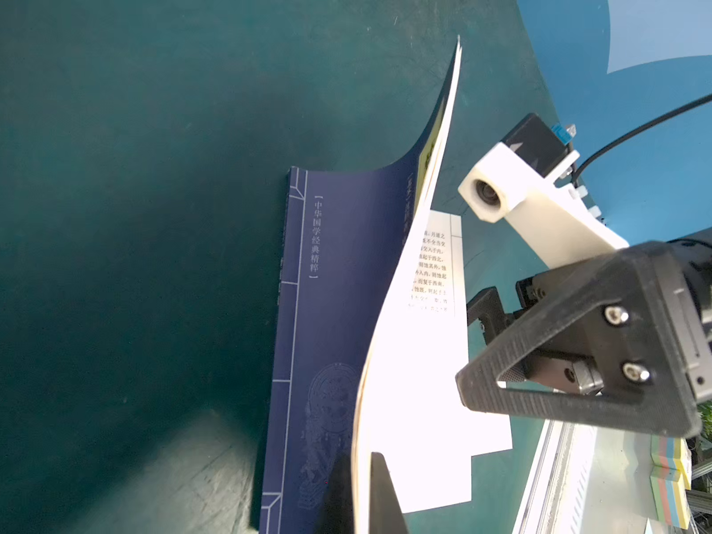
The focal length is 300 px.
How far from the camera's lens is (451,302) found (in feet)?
0.694

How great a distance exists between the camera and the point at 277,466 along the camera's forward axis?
14.2 cm

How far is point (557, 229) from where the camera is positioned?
0.463ft

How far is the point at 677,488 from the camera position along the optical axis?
18.06 inches

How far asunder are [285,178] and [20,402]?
0.136 m

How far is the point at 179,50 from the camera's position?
0.499 ft

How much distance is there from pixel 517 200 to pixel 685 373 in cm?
9.1

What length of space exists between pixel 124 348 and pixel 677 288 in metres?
0.218

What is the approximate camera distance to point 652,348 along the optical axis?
0.371 ft

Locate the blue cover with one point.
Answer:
(335, 286)

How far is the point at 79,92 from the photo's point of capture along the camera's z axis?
5.00 inches

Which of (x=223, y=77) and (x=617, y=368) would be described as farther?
(x=223, y=77)

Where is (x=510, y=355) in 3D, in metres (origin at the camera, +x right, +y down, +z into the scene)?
(0.071, 0.038, 0.134)

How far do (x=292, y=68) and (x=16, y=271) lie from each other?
16.3 cm

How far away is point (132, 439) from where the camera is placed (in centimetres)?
11.9

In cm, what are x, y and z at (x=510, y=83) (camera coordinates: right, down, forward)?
(20.6, -22.8, 39.3)

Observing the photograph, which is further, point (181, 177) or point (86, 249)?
point (181, 177)

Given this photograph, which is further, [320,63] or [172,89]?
[320,63]
